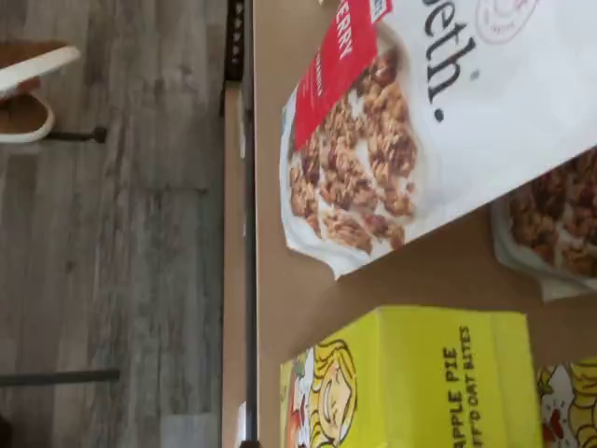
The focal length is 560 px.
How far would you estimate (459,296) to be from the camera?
337 millimetres

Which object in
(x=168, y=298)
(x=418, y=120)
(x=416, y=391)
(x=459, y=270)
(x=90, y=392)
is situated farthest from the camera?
(x=168, y=298)

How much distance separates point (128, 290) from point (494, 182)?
3.054ft

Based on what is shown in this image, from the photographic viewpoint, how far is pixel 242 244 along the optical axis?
101.7cm

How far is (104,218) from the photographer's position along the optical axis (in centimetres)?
106.4

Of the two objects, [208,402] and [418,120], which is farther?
[208,402]

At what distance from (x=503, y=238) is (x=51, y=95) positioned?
3.459 feet

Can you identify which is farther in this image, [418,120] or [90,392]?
[90,392]

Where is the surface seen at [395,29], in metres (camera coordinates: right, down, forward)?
(0.035, -0.080, 0.222)

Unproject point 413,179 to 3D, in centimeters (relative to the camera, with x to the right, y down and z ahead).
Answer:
(4.2, -2.1, 21.8)

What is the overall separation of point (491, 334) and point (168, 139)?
1.058 meters

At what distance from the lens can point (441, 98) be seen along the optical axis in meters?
0.195

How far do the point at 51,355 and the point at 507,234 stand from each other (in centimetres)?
86.3

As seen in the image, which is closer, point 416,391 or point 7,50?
point 416,391

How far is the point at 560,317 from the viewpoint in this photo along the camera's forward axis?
1.117 ft

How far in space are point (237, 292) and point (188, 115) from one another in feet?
1.361

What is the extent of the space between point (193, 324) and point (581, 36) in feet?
3.086

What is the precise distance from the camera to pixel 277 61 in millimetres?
373

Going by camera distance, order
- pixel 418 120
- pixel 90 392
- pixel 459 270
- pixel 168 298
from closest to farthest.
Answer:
pixel 418 120
pixel 459 270
pixel 90 392
pixel 168 298

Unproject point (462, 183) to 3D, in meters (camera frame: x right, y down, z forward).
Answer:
(0.055, -0.018, 0.199)

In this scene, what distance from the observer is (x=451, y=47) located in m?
0.195

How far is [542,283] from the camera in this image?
343mm

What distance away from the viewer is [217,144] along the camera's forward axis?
1.160 metres
